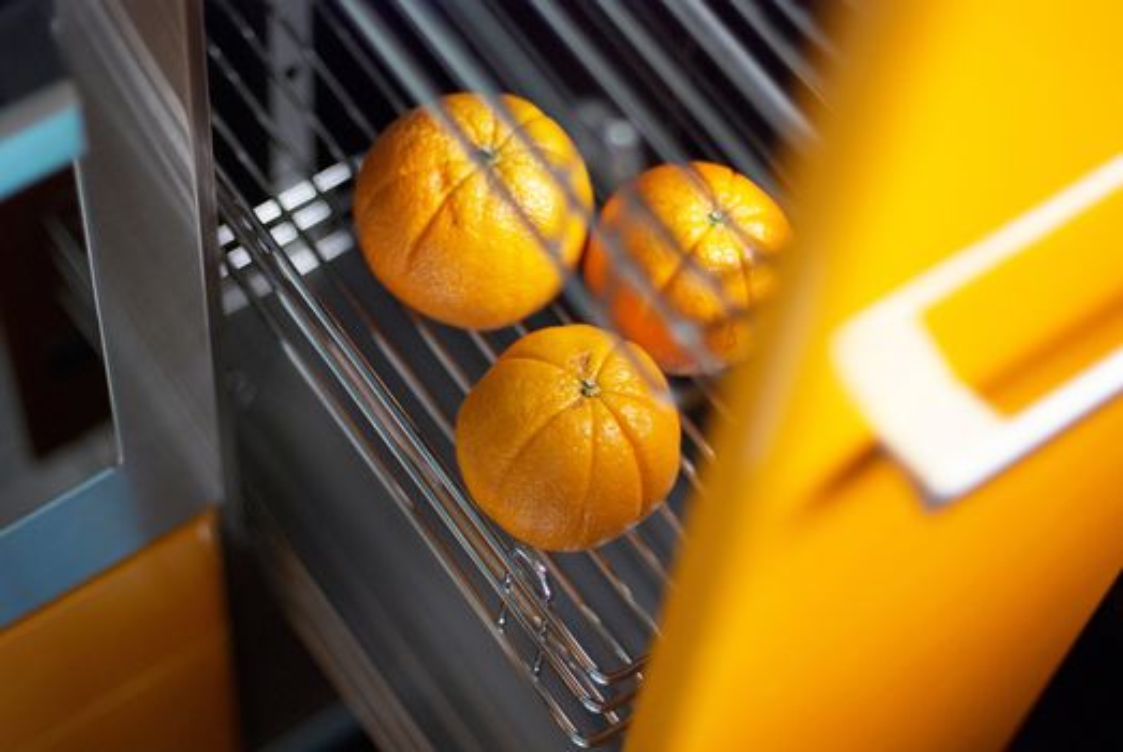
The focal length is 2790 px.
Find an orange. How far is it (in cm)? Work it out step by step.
Location: (473, 211)
Edges: (355, 220), (591, 200)
Span in pixels = sqrt((591 - 355)**2 + (220 - 200)**2) = 237 px
Actual span ~ 8.0 cm
Distance = focal length * actual span / span in pixels = 2790 * 8.0 / 237 = 94.2 cm
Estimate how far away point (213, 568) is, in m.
1.069
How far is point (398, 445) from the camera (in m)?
0.995
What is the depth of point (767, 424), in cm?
66.7
